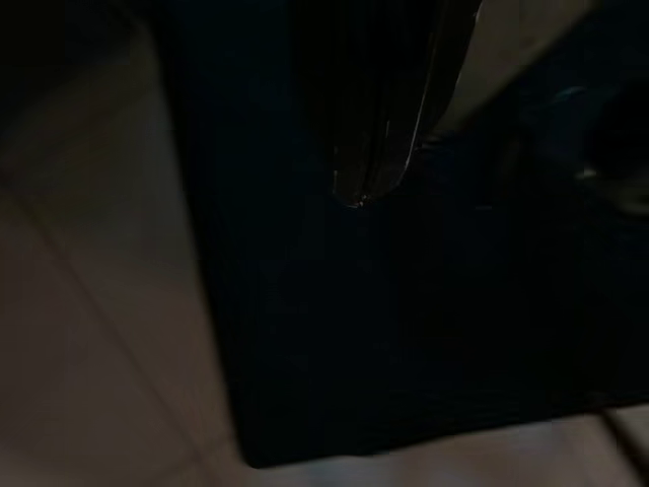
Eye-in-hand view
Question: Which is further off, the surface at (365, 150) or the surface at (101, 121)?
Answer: the surface at (101, 121)

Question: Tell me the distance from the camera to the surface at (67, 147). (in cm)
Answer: 74.2 centimetres

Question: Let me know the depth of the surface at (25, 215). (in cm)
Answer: 74.0 centimetres

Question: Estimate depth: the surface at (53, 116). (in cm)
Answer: 74.0 centimetres

